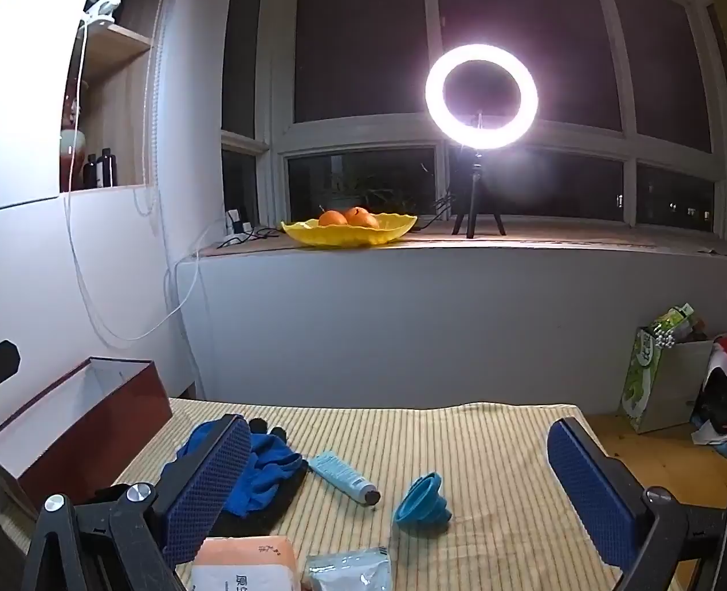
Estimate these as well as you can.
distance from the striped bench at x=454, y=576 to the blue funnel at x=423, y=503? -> ~7.7 cm
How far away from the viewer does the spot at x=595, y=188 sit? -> ~125.4 cm
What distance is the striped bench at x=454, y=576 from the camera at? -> ~22.4 cm
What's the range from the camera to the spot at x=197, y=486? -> ~7.1 cm
